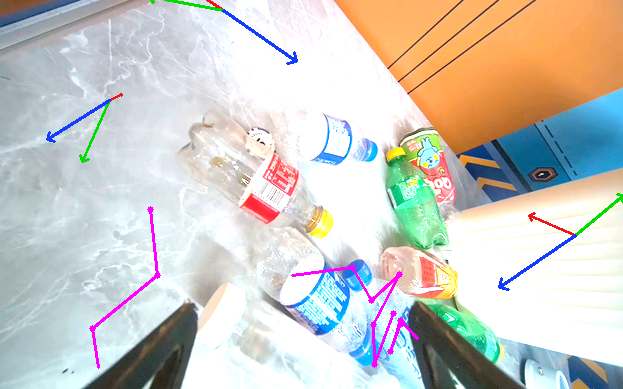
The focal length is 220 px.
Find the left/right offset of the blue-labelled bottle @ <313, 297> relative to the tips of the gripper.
10mm right
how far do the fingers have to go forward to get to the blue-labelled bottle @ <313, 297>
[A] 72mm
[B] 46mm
[A] 72mm
